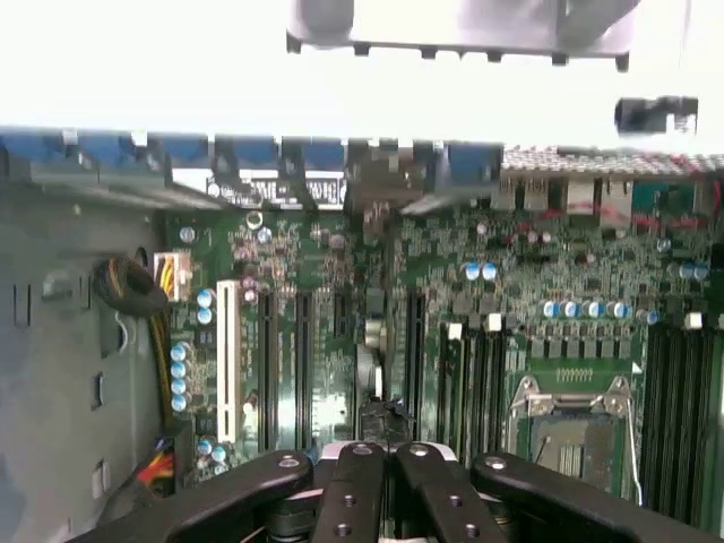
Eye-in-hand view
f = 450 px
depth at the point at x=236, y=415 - 24 centimetres
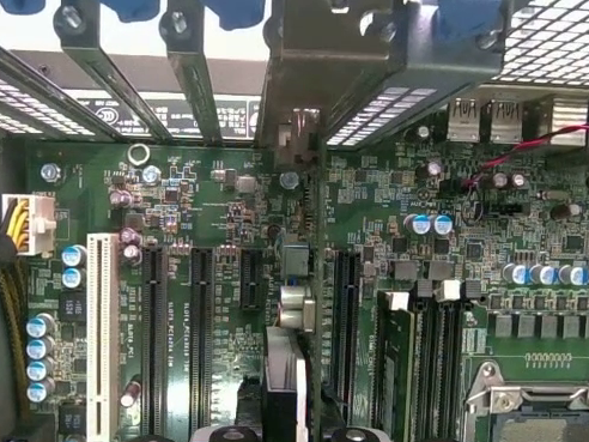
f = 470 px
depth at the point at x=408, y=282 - 21 centimetres
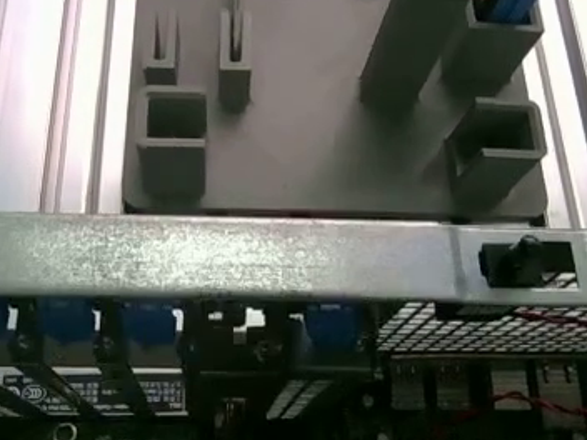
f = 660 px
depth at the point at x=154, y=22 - 32 centimetres
